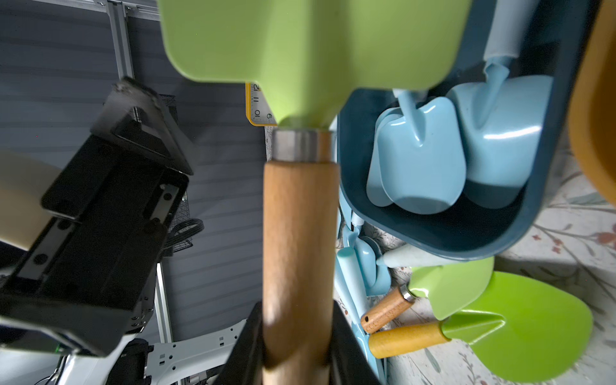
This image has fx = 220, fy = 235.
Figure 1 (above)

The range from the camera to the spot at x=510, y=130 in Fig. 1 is 13.8 cm.
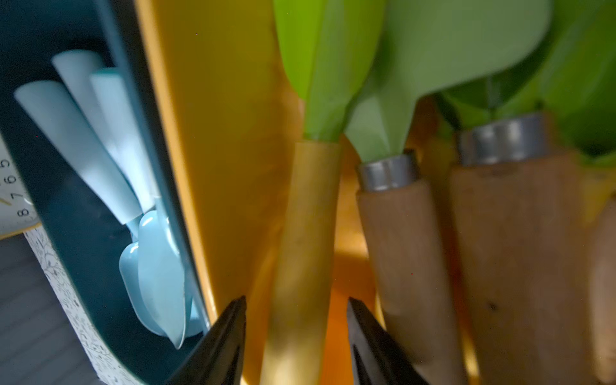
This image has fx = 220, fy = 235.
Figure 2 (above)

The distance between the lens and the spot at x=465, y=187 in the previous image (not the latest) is 18.1 cm.
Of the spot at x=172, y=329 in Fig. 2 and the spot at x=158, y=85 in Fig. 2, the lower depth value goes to the spot at x=158, y=85 in Fig. 2.
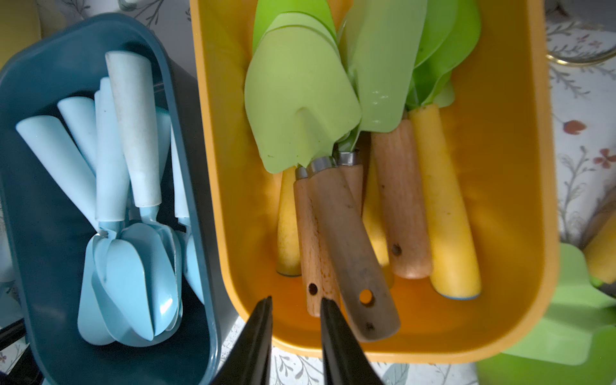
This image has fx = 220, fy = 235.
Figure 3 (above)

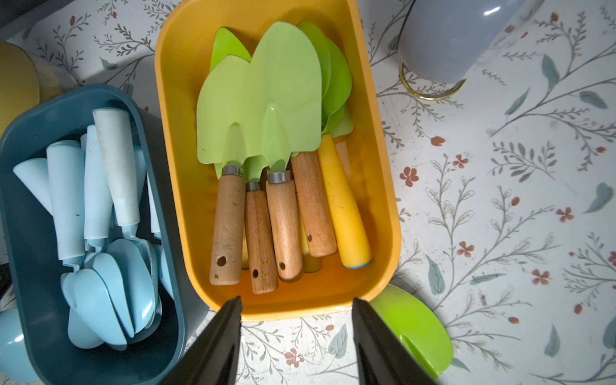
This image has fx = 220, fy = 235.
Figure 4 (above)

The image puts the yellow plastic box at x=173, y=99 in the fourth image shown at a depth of 18.3 cm.
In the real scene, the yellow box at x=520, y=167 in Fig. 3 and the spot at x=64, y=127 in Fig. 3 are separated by 31.3 cm, point to point.
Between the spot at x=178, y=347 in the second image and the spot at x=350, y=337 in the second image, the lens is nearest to the spot at x=350, y=337 in the second image.
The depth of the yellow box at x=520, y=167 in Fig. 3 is 10.3 cm.
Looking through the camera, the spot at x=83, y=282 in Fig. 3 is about 18.3 cm away.
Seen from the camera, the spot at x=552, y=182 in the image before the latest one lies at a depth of 9.3 cm.
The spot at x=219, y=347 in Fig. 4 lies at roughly 6.7 cm from the camera.
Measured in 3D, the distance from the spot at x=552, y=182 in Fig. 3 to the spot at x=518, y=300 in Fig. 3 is 5.3 cm.
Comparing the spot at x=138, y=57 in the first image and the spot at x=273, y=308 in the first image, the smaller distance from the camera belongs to the spot at x=273, y=308 in the first image.
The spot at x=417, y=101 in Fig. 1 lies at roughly 18.9 cm from the camera.
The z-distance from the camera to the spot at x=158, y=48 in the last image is 17.6 cm.
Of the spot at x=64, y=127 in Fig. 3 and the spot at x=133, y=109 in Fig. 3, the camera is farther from the spot at x=64, y=127 in Fig. 3.
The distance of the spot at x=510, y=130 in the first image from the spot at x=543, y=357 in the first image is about 14.0 cm.
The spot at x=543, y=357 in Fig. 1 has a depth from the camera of 14.1 cm.
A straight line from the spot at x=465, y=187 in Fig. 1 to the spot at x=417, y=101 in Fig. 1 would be 8.0 cm long.
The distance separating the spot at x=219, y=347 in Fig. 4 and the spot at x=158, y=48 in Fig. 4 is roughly 20.8 cm.
